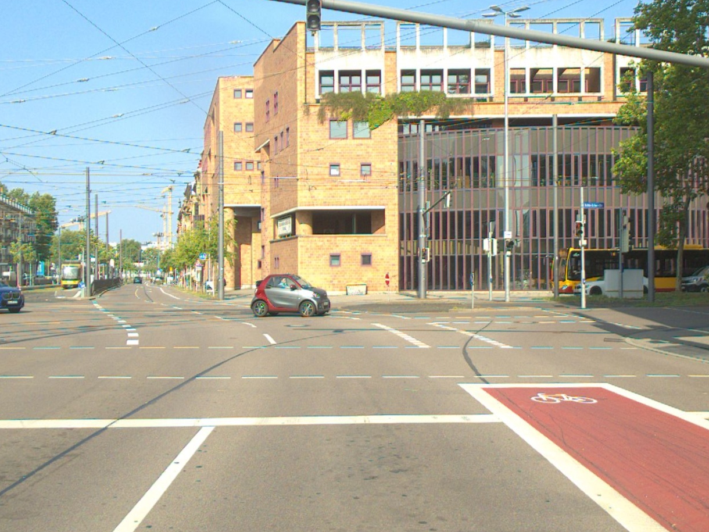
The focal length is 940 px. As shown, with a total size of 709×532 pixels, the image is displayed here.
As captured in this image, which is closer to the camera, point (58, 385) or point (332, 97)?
point (58, 385)

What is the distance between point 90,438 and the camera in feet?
28.3

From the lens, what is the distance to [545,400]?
11.4 m

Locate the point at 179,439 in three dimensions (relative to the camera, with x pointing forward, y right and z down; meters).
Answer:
(8.55, -1.59, 1.50)

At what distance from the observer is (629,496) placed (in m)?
6.49

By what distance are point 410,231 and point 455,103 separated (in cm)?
998

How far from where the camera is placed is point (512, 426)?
30.7 ft

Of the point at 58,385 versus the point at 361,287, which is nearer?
the point at 58,385

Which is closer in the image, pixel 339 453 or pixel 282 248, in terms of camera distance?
pixel 339 453

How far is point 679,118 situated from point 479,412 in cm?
3363

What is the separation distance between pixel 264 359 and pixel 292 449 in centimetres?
877

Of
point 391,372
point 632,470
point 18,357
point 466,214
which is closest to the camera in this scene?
point 632,470

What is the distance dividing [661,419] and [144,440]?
17.6 ft

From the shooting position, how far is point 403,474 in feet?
23.4

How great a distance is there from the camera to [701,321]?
2963cm

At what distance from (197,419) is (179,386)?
267 cm

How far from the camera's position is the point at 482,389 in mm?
12496

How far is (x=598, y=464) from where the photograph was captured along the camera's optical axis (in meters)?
7.55

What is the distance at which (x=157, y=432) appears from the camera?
353 inches

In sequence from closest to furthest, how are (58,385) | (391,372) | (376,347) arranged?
(58,385), (391,372), (376,347)

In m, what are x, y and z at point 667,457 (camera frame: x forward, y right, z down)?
(7.89, 2.64, 1.54)

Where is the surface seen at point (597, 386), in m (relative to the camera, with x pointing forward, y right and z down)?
(12.82, 3.32, 1.58)

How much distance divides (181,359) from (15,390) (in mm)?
4779
